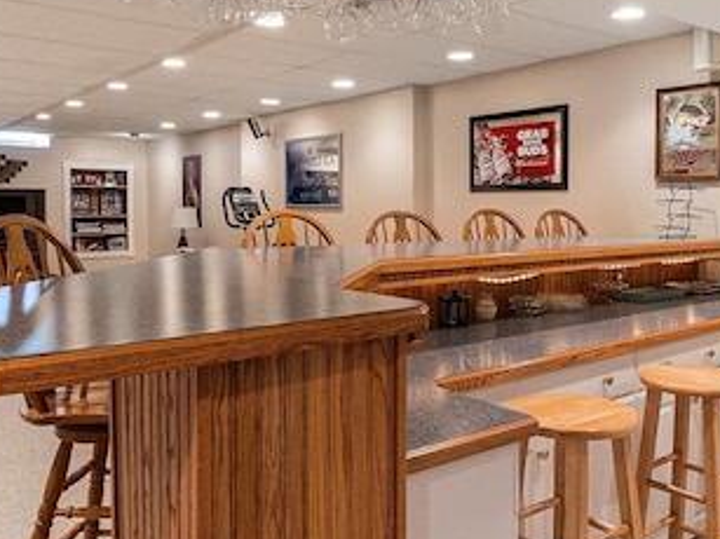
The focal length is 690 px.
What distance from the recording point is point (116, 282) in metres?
1.43

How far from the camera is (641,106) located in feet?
12.5

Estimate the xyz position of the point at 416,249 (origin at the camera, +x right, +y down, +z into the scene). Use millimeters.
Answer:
(216, -78, 2531)

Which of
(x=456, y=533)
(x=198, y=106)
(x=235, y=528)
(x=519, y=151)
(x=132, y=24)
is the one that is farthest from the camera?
(x=198, y=106)

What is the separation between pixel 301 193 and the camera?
6.35 m

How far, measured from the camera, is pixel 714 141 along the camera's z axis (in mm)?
3494

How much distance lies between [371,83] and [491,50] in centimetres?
124

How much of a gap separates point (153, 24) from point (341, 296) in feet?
8.72

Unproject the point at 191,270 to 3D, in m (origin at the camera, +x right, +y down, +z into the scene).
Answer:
(-0.42, 0.00, 1.79)

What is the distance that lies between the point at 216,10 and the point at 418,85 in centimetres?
330

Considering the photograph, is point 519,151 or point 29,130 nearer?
point 519,151

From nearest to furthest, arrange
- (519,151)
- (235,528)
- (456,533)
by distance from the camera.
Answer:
1. (235,528)
2. (456,533)
3. (519,151)

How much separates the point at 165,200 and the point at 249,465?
8676mm

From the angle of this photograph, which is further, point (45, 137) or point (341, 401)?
point (45, 137)

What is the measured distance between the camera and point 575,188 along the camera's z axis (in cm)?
421

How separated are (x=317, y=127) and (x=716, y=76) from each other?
11.5ft

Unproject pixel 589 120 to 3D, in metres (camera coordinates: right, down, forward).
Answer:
(1.42, -0.92, 4.08)

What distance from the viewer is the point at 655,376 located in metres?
2.04

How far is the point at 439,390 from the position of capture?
1.59 m

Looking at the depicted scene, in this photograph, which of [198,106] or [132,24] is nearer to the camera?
[132,24]

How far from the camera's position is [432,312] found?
256cm

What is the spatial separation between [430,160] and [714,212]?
2.19m

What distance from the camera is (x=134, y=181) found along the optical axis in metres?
9.94
